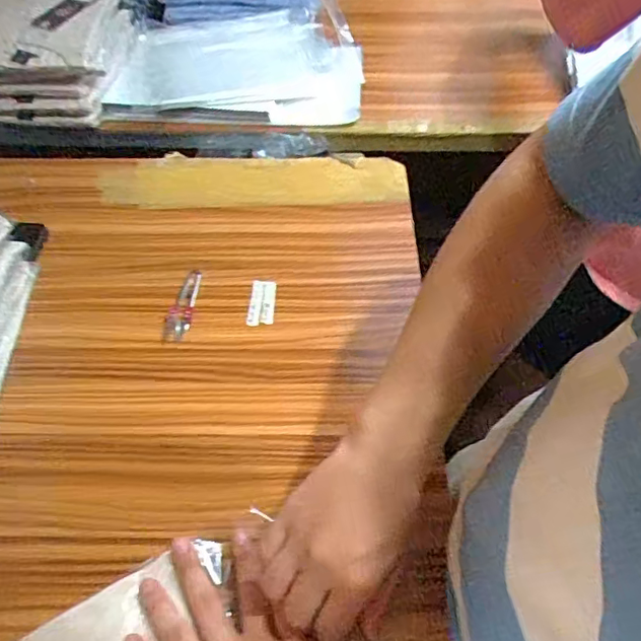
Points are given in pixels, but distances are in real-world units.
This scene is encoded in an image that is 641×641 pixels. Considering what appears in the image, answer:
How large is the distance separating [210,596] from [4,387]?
0.985 ft

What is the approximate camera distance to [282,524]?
1.287 ft

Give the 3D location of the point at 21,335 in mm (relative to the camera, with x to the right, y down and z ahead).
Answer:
(-319, 16, 594)

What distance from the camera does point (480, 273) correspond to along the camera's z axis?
1.340ft

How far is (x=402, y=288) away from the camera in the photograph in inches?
25.46

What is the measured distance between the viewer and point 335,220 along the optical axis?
2.329 ft

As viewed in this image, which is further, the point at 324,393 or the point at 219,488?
the point at 324,393

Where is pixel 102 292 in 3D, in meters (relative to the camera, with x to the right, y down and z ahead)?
(-0.245, -0.031, 0.630)

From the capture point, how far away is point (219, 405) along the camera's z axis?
54.5 centimetres

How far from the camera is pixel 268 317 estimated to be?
61.4cm

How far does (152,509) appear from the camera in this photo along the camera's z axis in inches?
18.81

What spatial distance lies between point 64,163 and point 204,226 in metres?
0.23

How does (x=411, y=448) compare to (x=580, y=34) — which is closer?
(x=411, y=448)

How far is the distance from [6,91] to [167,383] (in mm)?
519

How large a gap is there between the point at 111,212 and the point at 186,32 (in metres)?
0.36

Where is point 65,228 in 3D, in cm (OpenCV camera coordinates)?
(-31.7, -11.4, 69.5)

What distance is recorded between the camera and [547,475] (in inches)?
12.45

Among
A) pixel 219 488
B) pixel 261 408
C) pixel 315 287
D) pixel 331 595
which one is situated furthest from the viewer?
pixel 315 287

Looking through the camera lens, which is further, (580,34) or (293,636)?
(580,34)

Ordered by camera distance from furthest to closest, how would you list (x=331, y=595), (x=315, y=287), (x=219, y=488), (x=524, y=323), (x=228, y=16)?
(x=228, y=16), (x=315, y=287), (x=219, y=488), (x=524, y=323), (x=331, y=595)

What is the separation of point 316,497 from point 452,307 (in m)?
0.16

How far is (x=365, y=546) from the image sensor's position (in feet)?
1.20

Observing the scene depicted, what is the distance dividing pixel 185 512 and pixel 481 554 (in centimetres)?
24.4
